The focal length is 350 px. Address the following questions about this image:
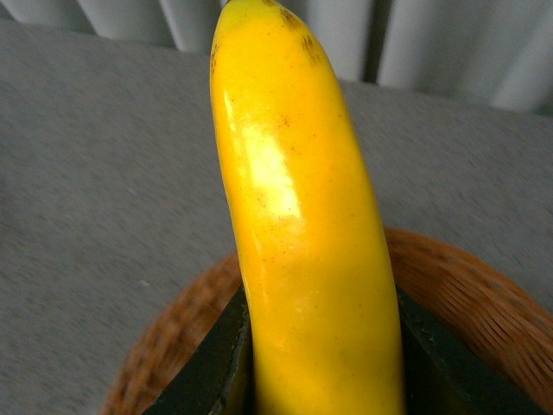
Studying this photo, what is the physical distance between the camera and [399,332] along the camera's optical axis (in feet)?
0.251

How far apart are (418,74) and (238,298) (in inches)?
13.15

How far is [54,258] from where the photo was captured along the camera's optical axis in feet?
1.029

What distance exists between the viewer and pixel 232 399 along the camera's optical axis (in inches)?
2.48

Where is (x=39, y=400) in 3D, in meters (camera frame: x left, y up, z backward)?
(0.177, -0.141, -0.253)

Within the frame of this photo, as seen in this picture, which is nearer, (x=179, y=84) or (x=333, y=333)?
(x=333, y=333)

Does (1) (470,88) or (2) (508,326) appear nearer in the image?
(2) (508,326)

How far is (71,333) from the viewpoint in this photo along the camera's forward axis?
27.6 centimetres

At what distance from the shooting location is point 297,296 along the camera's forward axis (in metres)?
0.070

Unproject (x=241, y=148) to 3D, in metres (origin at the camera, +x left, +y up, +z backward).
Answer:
(0.008, 0.014, -0.077)

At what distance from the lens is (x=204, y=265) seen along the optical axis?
0.294 meters

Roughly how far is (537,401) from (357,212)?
0.618 feet

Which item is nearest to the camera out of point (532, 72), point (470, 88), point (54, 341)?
point (54, 341)

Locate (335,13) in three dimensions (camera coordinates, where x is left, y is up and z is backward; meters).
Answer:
(-0.057, 0.194, -0.334)

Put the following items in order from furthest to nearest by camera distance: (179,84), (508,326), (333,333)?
(179,84), (508,326), (333,333)

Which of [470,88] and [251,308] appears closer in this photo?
[251,308]

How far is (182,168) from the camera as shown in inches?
13.88

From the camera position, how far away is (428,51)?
31.4 cm

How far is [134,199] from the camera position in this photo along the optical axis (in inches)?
13.32

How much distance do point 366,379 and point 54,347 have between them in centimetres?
29.2

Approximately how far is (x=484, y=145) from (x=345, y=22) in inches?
7.06

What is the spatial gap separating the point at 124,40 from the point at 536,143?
495 millimetres

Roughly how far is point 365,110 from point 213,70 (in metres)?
0.315
